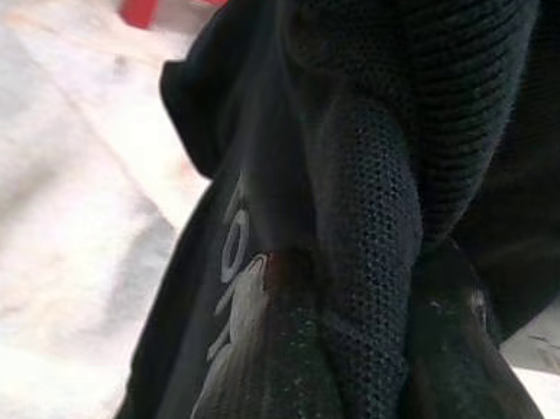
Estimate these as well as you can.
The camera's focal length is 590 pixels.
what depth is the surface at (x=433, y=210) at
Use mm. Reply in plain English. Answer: Close to 73 millimetres.
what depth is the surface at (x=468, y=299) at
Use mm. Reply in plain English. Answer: Close to 69 millimetres.
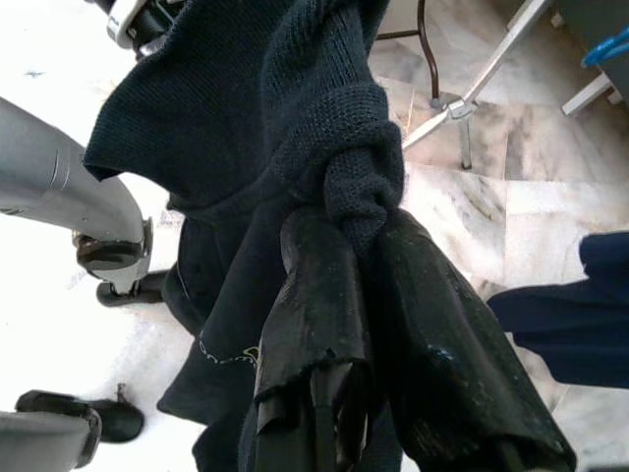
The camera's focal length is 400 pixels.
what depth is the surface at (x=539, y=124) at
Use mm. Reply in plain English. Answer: Close to 1288 millimetres.
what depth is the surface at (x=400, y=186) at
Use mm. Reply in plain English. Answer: Close to 85 millimetres.
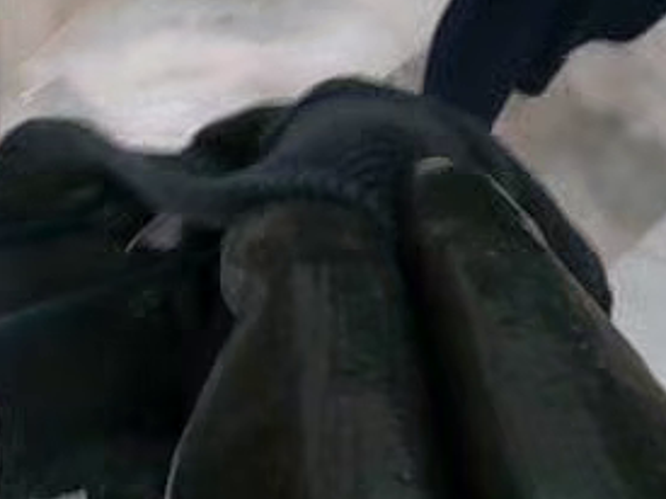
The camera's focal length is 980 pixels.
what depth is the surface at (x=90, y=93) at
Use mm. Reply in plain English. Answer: Close to 1007 millimetres.
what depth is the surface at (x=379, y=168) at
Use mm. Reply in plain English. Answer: Close to 89 millimetres.
